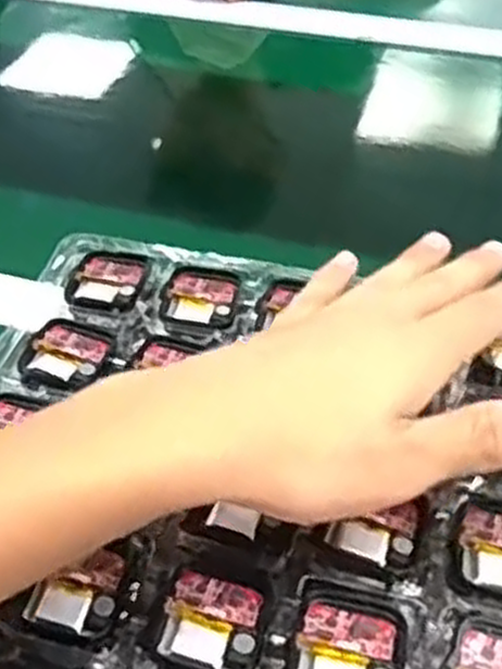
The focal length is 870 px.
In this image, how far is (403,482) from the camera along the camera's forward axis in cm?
29.7

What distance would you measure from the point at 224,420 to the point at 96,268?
7.55 inches

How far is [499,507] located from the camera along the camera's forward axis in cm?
34.7

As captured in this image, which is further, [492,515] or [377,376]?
[492,515]

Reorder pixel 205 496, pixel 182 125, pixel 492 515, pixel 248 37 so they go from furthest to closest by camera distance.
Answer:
1. pixel 182 125
2. pixel 248 37
3. pixel 492 515
4. pixel 205 496

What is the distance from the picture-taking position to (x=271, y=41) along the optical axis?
119.6 centimetres

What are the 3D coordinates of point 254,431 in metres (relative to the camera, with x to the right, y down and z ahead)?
(0.001, 0.031, 0.280)

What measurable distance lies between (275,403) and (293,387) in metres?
0.010

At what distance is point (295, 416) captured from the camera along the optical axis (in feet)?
0.942

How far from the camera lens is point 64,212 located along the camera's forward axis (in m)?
0.639

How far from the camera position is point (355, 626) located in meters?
0.310

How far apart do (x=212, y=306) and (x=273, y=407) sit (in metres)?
0.149

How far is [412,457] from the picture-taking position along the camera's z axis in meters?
0.298

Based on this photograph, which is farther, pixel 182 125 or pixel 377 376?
pixel 182 125

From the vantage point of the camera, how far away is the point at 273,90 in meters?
1.256

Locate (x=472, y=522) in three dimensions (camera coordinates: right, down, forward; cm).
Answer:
(8.3, 7.1, 34.1)

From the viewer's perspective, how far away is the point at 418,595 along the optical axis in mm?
316

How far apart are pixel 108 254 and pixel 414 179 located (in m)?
0.878

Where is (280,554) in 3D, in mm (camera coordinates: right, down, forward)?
(11, 82, 331)

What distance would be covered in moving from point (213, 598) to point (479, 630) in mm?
90

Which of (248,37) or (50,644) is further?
(248,37)

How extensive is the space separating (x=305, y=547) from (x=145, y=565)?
0.060 meters

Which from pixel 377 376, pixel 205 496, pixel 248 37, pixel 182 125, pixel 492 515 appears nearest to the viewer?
pixel 205 496
